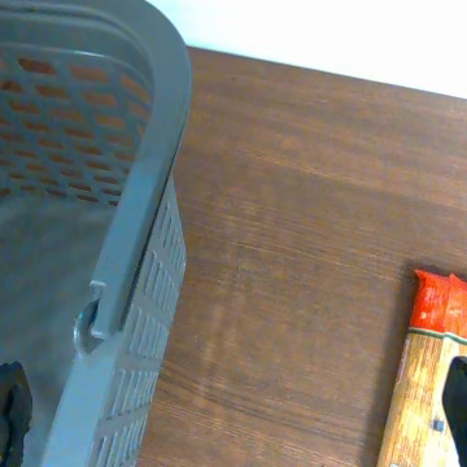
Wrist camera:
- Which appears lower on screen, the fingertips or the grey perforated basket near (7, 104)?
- The fingertips are lower in the shot.
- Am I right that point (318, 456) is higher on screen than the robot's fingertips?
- No.
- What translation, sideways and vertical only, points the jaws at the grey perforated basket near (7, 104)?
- Relative to where the gripper currently aims, the grey perforated basket near (7, 104) lies 174 millimetres to the left and 22 millimetres up.
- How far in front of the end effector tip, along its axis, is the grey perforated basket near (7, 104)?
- In the gripper's forward direction, the gap from the tips to the grey perforated basket near (7, 104) measures 252 millimetres.
